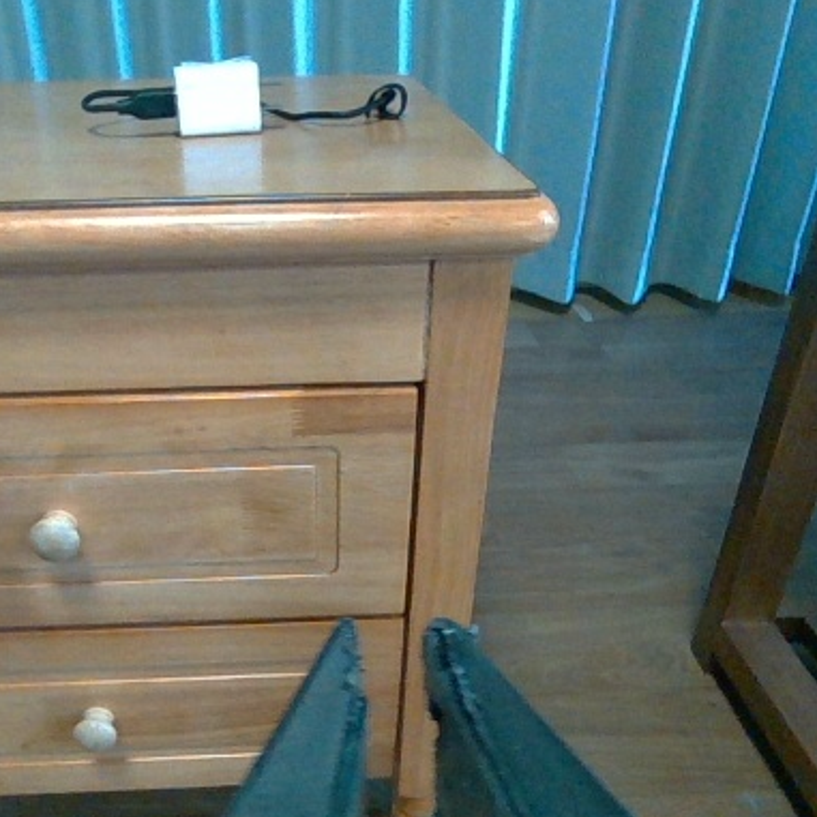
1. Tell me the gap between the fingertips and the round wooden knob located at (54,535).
35.5 centimetres
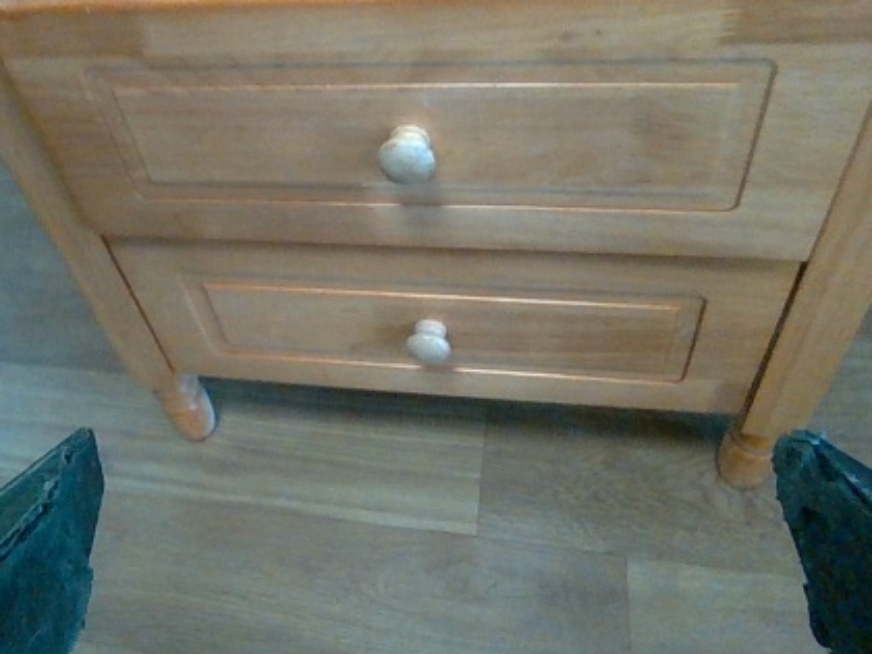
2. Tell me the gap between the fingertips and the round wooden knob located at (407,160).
27.0 centimetres
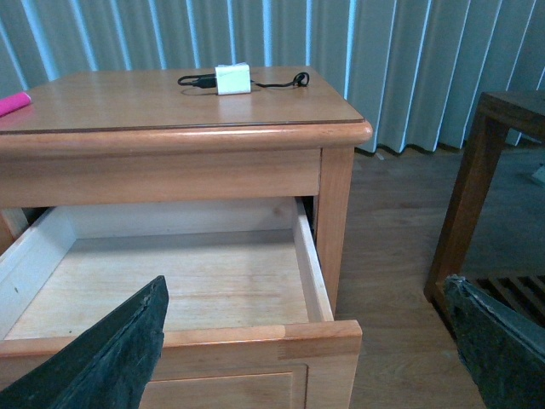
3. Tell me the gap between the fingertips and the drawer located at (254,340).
15.2 centimetres
